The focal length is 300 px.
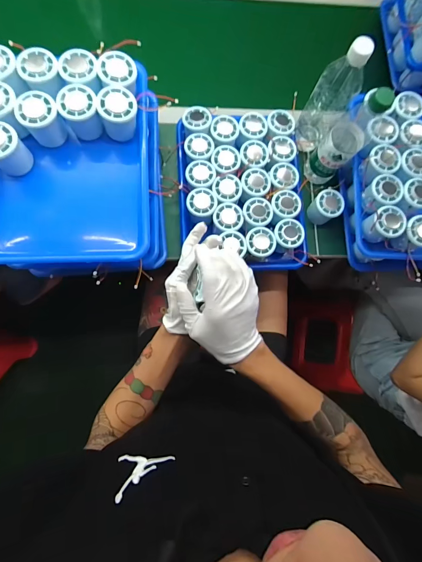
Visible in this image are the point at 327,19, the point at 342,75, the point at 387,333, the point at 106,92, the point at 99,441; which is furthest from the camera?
the point at 387,333

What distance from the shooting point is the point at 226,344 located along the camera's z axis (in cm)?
36.6

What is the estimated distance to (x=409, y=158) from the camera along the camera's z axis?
53.4cm

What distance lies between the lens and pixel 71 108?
0.43 meters

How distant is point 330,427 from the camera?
39.9cm

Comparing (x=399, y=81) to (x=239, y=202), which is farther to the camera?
(x=399, y=81)

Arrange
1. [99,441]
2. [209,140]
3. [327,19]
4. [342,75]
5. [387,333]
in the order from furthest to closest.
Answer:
1. [387,333]
2. [327,19]
3. [209,140]
4. [342,75]
5. [99,441]

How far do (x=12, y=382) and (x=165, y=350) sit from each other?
124.3cm

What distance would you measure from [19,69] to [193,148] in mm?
286

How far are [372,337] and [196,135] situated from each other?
0.67 metres

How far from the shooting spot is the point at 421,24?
0.59 meters

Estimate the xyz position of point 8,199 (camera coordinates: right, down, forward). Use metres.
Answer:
(-0.321, -0.130, 0.469)

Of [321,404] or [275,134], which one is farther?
[275,134]

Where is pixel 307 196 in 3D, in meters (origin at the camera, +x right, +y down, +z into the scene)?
(0.209, -0.183, 0.637)

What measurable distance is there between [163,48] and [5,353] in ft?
4.20

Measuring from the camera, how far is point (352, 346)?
857 mm

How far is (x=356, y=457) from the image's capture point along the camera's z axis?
1.248 ft

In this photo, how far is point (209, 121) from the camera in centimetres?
57.8

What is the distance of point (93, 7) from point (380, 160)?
2.745 feet

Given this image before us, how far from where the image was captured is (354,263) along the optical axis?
594 millimetres

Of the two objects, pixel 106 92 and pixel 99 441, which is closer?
pixel 99 441

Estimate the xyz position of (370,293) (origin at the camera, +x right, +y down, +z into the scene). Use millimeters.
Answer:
(409, 32, 757)

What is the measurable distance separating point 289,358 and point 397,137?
35.41 inches
